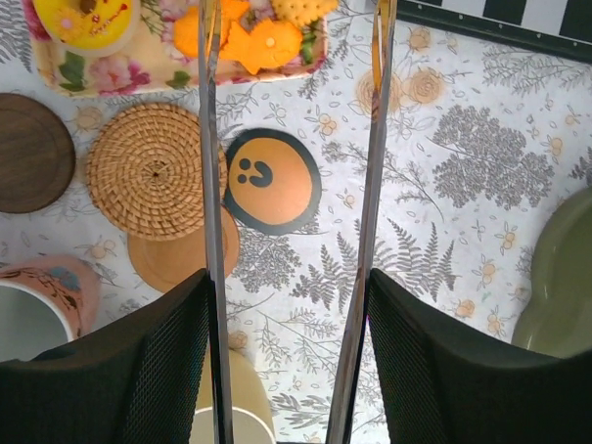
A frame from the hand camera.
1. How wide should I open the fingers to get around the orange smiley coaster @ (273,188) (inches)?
3.0 inches
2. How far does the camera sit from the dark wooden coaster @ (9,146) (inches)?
12.3 inches
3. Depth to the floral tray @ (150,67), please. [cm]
31.9 centimetres
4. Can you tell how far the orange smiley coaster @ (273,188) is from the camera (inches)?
13.9 inches
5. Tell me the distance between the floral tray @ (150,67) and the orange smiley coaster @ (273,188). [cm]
13.3 centimetres
